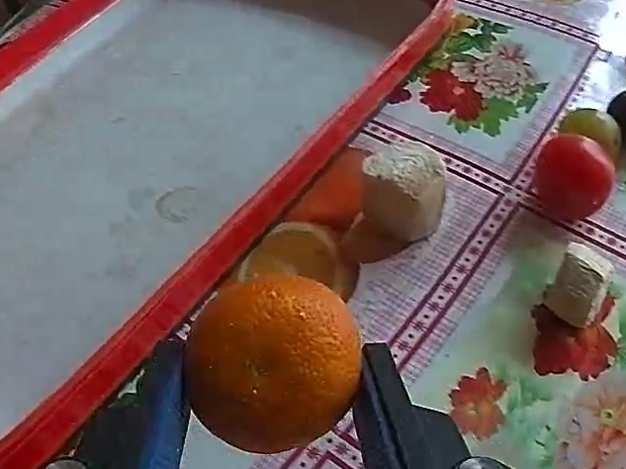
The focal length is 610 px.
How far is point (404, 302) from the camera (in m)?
0.209
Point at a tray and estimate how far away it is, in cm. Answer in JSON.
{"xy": [165, 108], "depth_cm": 30.3}
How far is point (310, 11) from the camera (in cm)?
33.4
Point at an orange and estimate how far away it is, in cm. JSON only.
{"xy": [276, 344], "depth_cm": 10.5}
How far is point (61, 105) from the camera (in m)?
0.325
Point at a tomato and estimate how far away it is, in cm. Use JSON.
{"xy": [573, 175], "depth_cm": 20.2}
